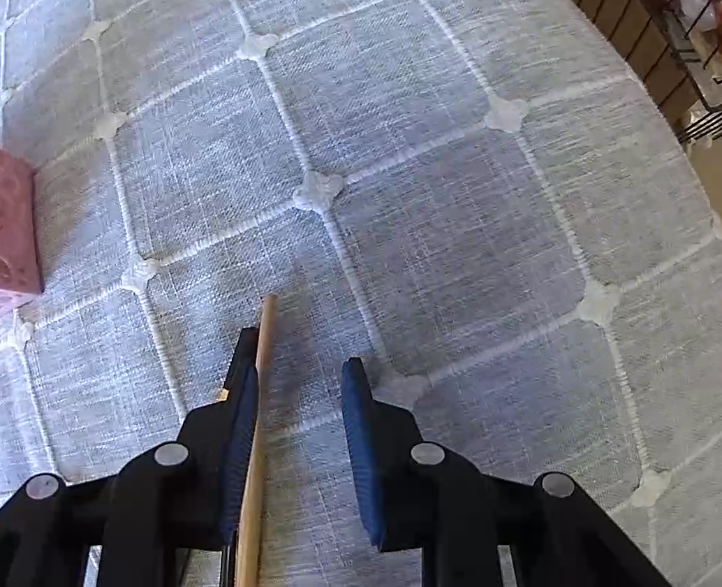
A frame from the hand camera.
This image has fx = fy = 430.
What's the depth of the spot at pixel (434,466) in this frame?

Seen from the camera, the spot at pixel (434,466) lies at a depth of 7.4cm.

Estimate the camera's range to the spot at pixel (255,3).

By my estimate, the spot at pixel (255,3) is 15.3cm from the camera.

Find the depth of the spot at pixel (472,386).

The camera sees the spot at pixel (472,386) at a depth of 13.1cm.

What is the distance between the camera and the spot at pixel (619,94)?

The distance from the camera to the spot at pixel (619,94) is 13.5cm.

What is the distance between the camera and the spot at pixel (285,49)?

Along the camera's viewing axis, the spot at pixel (285,49) is 14.9cm out.

